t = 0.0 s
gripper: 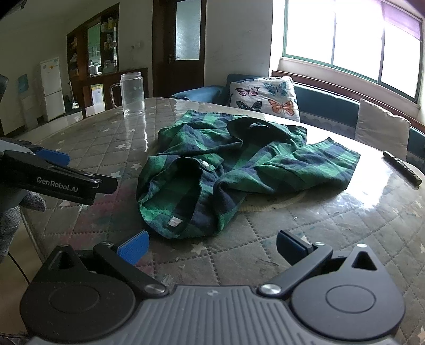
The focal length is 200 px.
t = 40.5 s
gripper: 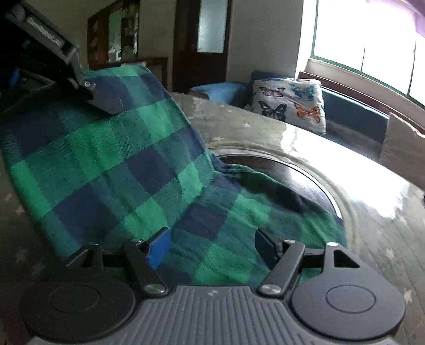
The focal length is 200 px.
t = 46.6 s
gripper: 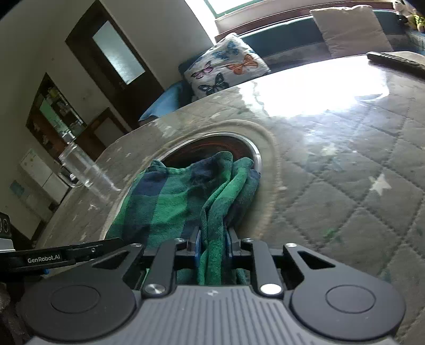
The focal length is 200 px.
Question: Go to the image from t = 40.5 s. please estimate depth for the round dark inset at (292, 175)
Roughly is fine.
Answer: It's about 305 mm away.

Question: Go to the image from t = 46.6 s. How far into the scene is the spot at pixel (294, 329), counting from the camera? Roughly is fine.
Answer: It's roughly 40 mm from the lens.

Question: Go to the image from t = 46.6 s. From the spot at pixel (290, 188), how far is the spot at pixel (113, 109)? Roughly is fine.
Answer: Best guess: 2896 mm.

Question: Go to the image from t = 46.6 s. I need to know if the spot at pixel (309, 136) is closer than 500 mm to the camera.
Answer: Yes.

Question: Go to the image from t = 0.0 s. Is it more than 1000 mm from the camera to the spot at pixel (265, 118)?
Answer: No.

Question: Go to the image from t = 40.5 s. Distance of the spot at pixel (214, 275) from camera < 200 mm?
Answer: Yes.

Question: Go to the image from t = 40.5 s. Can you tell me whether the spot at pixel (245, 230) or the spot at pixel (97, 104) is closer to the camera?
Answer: The spot at pixel (97, 104) is closer.

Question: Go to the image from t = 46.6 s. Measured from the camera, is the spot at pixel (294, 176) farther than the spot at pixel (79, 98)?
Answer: No.

